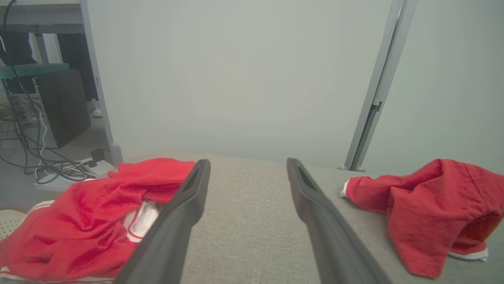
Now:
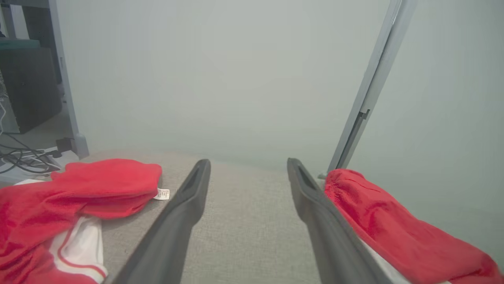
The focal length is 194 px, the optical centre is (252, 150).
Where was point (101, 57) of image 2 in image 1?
[132, 73]
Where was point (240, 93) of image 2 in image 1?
[256, 96]
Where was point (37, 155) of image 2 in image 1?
[75, 166]
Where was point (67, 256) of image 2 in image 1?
[134, 232]
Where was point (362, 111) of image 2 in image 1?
[374, 104]
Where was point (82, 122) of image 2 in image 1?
[116, 133]
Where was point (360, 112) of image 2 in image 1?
[373, 104]
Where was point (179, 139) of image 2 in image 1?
[203, 142]
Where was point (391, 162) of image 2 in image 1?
[408, 151]
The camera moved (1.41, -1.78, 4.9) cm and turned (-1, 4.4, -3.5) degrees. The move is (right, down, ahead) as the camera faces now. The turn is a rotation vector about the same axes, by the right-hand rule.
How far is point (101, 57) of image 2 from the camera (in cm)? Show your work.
Same point in image 1: (132, 73)
Lens distortion: too large to triangulate
Depth by eye: about 59.6 cm
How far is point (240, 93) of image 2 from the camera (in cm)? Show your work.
Same point in image 1: (256, 96)
Lens distortion: small
Without the rotation = (256, 96) rotated by (1, -4.4, 3.5) degrees = (244, 92)
Shift in x = 244 - 240 = 4 px, too small to triangulate
Depth by eye: about 63.0 cm
